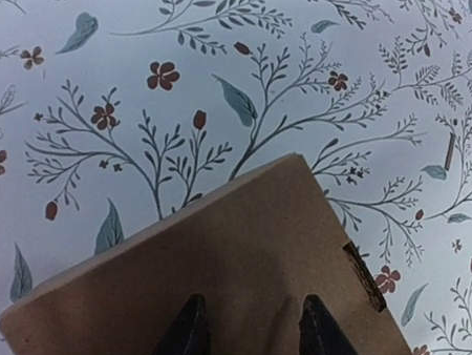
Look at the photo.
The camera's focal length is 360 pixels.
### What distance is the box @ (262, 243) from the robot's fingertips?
Looks like 0.021m.

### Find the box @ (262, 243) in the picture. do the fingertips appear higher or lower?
The fingertips are lower in the picture.

